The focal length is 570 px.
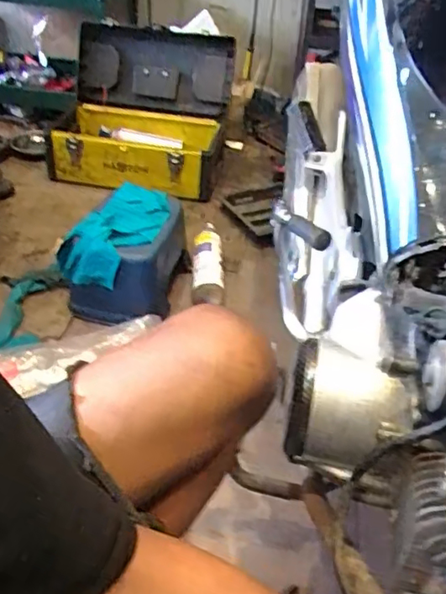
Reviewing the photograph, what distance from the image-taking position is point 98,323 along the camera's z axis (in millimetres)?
1149

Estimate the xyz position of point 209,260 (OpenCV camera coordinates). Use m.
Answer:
(-0.030, -0.082, 1.270)

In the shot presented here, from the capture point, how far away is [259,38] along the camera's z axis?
6.885ft

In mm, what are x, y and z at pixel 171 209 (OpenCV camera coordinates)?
(-107, -182, 1186)

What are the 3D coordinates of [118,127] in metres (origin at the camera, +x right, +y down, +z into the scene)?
(-0.314, -0.511, 1.708)

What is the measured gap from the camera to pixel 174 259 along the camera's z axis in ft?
4.01

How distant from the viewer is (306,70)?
1.29m

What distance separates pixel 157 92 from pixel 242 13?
572 mm

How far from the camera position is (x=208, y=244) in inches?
49.91

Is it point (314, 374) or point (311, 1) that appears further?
point (311, 1)

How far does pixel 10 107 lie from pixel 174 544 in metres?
2.06

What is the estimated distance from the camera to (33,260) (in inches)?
51.63

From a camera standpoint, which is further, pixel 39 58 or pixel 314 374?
pixel 39 58

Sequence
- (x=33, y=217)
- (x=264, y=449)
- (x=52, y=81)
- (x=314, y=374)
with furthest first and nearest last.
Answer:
(x=52, y=81)
(x=33, y=217)
(x=264, y=449)
(x=314, y=374)

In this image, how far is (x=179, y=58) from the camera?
1.69 metres

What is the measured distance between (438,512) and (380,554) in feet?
1.50

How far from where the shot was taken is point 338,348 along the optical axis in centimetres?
56.9

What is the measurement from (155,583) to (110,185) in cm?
139.7

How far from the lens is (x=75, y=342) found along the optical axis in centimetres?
110.4

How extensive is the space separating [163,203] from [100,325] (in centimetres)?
28.8

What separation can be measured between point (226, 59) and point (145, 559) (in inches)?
61.23

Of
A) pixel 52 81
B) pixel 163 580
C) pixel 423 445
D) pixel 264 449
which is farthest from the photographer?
pixel 52 81

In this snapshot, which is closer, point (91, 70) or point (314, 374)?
point (314, 374)
